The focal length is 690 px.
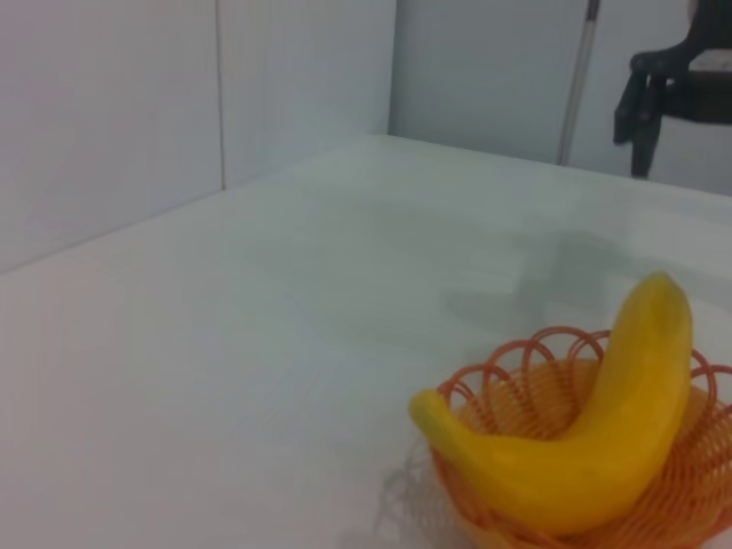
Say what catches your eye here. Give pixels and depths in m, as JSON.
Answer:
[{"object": "banana", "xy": [596, 439], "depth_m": 0.284}, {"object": "basket", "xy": [515, 395], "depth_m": 0.342}]

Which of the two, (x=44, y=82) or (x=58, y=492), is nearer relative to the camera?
(x=58, y=492)

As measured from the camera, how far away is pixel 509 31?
86.3cm

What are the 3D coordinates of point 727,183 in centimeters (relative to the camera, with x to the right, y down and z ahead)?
(43.1, -11.0, 82.2)

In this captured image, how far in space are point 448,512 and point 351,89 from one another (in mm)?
640

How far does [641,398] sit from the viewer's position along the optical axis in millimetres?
306

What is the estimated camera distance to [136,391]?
1.216 feet

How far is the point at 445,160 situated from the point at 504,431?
21.54 inches

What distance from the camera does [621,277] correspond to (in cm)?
54.8

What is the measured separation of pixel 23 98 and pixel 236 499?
31.3 cm

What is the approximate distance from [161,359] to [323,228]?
0.784ft

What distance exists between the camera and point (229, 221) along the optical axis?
60.6 centimetres

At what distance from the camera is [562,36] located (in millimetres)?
838

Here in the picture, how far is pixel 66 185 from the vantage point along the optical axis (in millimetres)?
511

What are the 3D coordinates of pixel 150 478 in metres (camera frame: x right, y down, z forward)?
(-0.092, 0.089, 0.312)

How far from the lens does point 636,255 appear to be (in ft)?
1.936

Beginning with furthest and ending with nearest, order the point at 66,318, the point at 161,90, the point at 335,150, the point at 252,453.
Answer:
the point at 335,150
the point at 161,90
the point at 66,318
the point at 252,453

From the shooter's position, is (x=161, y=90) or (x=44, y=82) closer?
(x=44, y=82)
